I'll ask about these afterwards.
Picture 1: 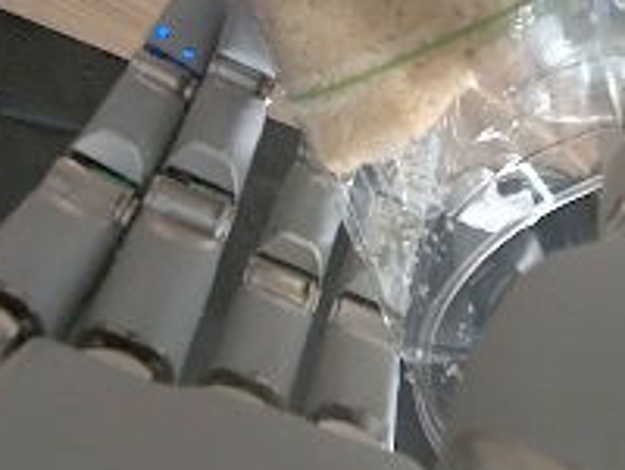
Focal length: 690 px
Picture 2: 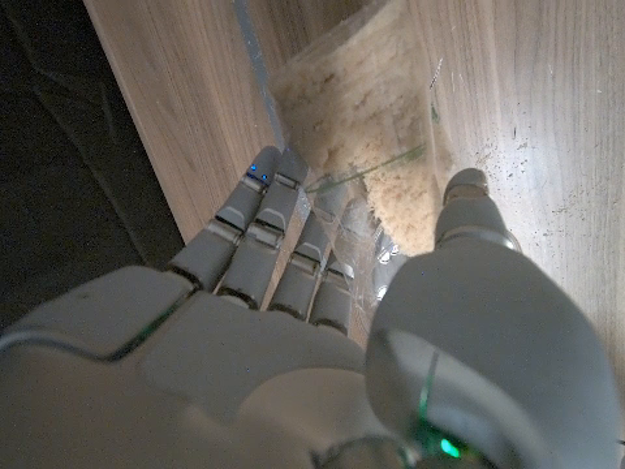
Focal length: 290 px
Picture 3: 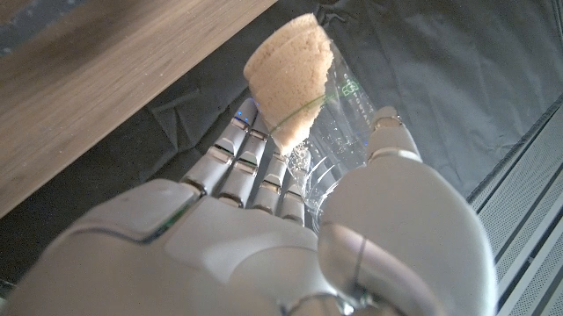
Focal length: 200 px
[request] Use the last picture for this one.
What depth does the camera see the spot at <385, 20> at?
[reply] 506 mm.
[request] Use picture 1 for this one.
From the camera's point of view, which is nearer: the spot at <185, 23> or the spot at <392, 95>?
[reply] The spot at <392, 95>.
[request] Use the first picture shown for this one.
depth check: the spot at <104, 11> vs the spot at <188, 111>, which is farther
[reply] The spot at <104, 11>.
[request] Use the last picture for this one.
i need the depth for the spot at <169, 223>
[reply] 63 mm.
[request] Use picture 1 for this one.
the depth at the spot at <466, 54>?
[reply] 102 mm.
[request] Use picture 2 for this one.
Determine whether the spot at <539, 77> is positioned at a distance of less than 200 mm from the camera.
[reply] No.
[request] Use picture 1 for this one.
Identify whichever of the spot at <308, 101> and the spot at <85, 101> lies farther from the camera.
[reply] The spot at <85, 101>.
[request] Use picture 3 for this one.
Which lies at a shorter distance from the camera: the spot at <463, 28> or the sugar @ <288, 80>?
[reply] The sugar @ <288, 80>.
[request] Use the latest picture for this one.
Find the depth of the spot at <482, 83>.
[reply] 653 mm.
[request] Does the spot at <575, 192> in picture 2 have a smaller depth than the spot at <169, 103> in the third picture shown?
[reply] Yes.
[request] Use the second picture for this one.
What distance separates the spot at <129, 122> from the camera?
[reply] 516 mm.
